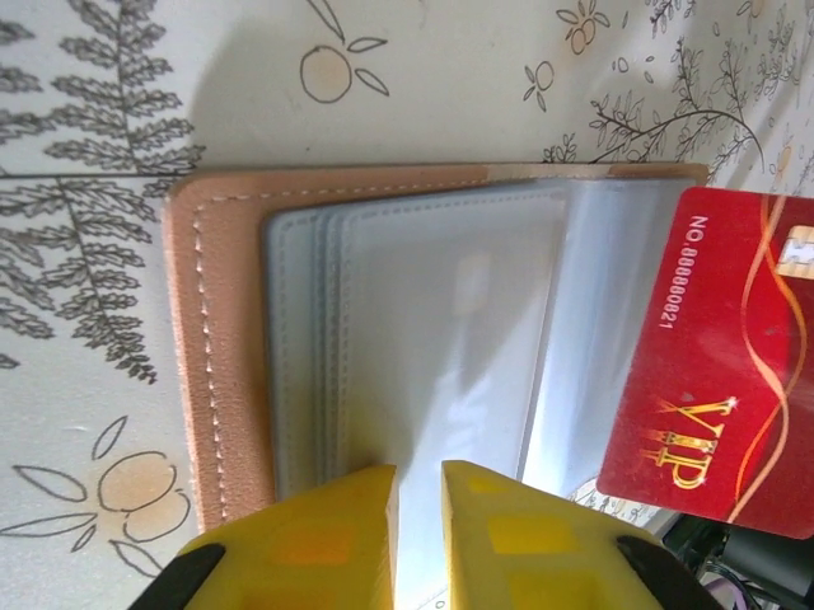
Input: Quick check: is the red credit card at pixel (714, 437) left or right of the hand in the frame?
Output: right
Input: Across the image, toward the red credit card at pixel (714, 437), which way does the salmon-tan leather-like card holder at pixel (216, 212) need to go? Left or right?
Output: right
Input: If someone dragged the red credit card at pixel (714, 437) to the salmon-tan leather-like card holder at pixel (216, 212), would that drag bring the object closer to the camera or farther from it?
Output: closer
